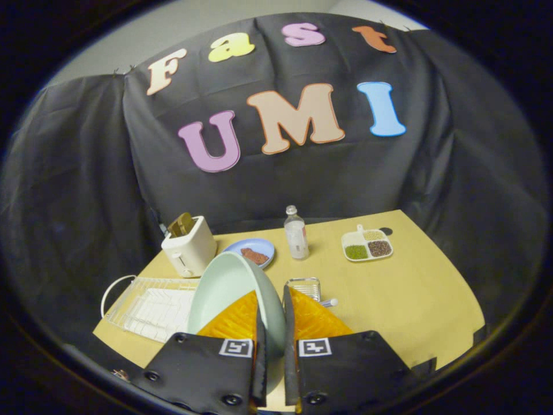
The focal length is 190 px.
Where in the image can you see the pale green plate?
(230,288)

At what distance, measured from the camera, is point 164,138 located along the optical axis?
0.83 m

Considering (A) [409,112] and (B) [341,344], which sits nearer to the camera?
(B) [341,344]

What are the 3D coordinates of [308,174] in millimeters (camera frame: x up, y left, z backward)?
(169, -141, -816)

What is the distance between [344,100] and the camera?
25.14 inches

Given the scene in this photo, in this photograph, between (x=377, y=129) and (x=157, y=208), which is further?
(x=157, y=208)

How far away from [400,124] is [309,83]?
1.414ft

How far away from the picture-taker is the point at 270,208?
929 millimetres

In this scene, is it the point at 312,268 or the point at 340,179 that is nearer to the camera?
the point at 312,268

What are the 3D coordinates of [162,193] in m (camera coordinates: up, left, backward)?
(0.101, 0.668, -0.959)

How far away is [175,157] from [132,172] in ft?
0.99

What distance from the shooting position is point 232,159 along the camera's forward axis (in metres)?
0.85

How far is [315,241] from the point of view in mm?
645

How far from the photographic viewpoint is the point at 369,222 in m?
0.68

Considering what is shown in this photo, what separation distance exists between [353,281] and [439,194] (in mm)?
647

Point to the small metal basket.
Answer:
(304, 286)

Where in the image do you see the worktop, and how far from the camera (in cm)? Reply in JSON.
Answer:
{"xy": [412, 300], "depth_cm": 30.5}

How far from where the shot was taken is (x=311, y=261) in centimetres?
54.8

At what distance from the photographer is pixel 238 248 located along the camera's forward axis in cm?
70.0

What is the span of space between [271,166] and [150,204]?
77.2 cm

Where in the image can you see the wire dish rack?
(150, 308)
